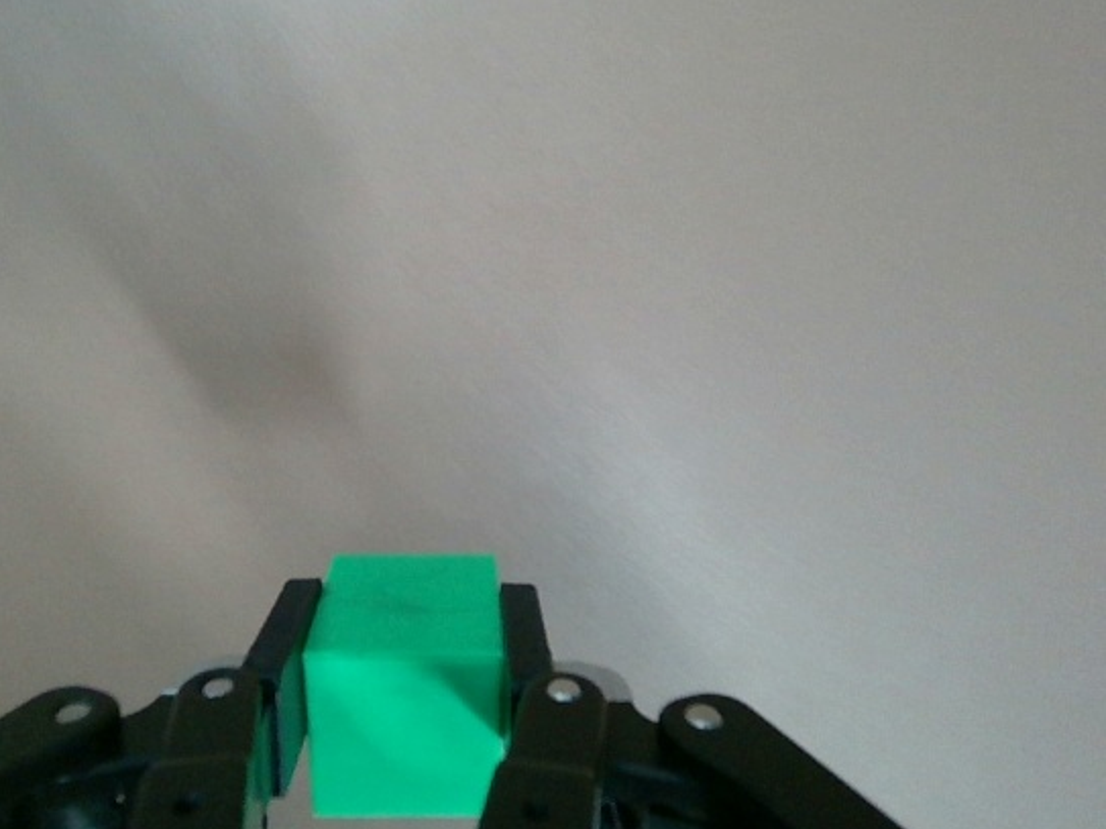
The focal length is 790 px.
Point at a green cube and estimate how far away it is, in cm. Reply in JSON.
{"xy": [406, 711], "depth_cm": 12.6}
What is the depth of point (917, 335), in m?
0.257
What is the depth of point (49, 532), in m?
0.243
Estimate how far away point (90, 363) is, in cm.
23.3
